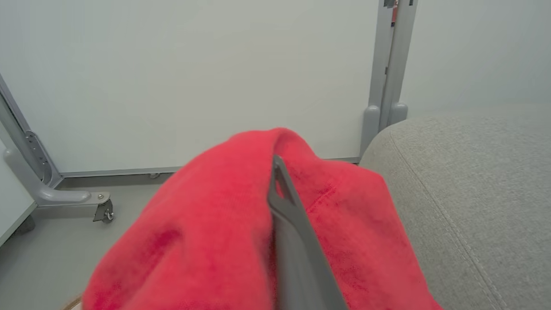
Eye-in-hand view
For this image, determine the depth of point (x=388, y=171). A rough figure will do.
About 41 cm
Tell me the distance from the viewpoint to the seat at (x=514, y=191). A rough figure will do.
About 30 cm
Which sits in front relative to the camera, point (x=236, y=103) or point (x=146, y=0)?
Point (x=146, y=0)
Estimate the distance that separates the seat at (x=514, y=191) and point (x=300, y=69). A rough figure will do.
About 47 cm
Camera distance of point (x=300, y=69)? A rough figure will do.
About 67 cm
